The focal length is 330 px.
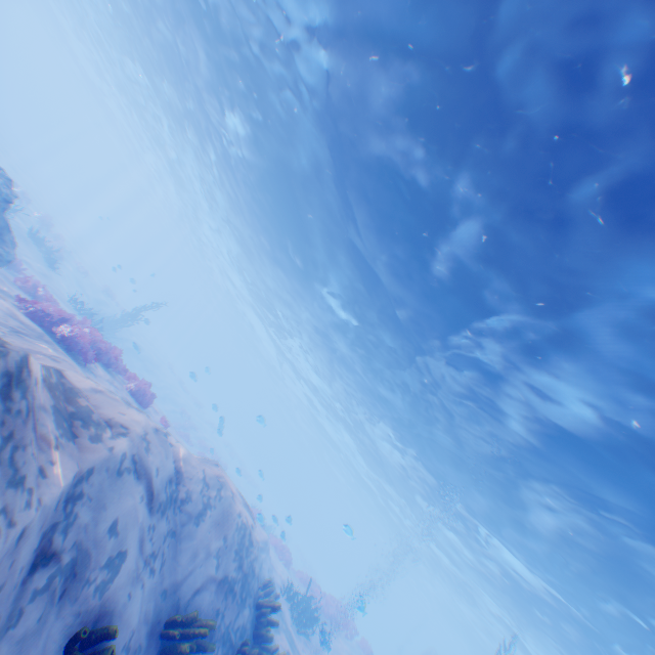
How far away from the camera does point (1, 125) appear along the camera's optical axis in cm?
3916

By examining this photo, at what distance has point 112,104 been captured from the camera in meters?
45.2

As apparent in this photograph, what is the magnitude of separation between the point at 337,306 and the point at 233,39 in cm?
1382

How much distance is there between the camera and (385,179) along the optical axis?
37.8 ft

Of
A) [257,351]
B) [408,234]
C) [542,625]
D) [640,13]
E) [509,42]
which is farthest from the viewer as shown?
[257,351]

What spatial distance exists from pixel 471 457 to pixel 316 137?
17.3 meters

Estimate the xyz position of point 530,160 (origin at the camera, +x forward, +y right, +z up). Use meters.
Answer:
(7.54, 4.68, 3.85)

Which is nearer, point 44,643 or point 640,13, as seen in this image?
point 44,643

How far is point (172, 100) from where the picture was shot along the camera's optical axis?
24.8 m

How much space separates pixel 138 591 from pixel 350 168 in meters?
13.2

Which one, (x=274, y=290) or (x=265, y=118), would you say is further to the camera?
(x=274, y=290)

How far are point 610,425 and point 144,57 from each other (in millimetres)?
35170

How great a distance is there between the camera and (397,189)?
1133cm

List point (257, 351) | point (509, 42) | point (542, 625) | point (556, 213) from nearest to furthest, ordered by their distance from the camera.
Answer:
point (509, 42) < point (556, 213) < point (542, 625) < point (257, 351)

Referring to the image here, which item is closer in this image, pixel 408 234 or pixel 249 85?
pixel 408 234

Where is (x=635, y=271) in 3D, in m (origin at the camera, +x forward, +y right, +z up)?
(7.09, 6.65, 1.21)

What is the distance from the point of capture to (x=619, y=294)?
756cm

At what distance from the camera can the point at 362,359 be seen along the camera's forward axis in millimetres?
22250

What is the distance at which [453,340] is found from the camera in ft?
43.7

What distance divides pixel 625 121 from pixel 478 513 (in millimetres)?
21709

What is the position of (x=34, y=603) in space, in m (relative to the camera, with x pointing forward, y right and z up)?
(3.00, -2.69, -2.53)

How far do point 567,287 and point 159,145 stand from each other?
41639 mm

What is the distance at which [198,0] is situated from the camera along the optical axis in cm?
1483
